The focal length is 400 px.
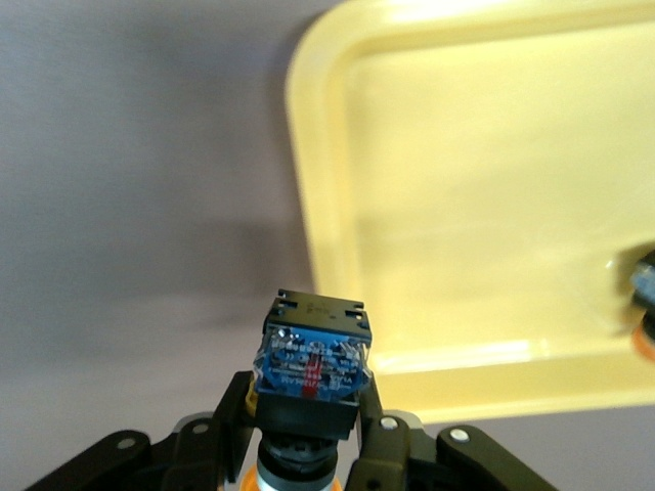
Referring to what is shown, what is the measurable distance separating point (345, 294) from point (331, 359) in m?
0.105

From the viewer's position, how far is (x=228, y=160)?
20.4cm

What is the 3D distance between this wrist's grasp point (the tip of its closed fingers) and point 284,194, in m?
0.103

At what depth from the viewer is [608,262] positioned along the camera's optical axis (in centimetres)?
24.3

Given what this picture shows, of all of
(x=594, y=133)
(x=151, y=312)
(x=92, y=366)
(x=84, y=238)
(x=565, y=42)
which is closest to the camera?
(x=565, y=42)

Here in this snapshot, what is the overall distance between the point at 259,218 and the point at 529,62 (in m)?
0.155

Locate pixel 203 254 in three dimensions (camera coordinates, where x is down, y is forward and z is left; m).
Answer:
(0.004, 0.234, 0.075)

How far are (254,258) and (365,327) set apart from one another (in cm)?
12.2

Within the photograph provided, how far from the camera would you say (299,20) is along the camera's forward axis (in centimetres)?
17.1

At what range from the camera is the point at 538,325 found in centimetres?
27.0

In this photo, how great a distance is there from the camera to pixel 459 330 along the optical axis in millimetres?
272

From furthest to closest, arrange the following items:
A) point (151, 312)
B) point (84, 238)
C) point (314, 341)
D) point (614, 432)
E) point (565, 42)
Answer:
1. point (614, 432)
2. point (151, 312)
3. point (84, 238)
4. point (565, 42)
5. point (314, 341)

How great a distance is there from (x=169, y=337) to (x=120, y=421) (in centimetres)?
11.1

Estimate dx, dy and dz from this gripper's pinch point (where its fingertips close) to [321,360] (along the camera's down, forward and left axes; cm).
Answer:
(-2.5, -4.2, -0.8)

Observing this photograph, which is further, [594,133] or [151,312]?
[151,312]

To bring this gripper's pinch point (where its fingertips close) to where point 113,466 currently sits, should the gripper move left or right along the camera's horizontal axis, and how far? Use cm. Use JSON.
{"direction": "left", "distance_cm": 4.3}

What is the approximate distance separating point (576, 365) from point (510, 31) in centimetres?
23.4

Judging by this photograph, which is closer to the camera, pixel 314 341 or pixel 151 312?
pixel 314 341

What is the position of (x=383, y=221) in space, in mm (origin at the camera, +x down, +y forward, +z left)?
(-15, 225, -30)

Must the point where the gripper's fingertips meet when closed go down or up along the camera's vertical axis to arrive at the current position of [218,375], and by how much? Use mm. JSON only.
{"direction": "down", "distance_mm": 35}

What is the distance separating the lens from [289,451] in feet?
0.415

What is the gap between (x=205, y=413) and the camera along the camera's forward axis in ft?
0.411

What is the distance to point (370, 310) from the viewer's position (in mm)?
260

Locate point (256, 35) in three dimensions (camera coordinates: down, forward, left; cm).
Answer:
(-9.4, 17.4, 3.2)

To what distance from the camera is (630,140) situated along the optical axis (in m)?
0.203

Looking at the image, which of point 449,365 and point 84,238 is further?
point 449,365

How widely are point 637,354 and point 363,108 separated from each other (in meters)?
0.267
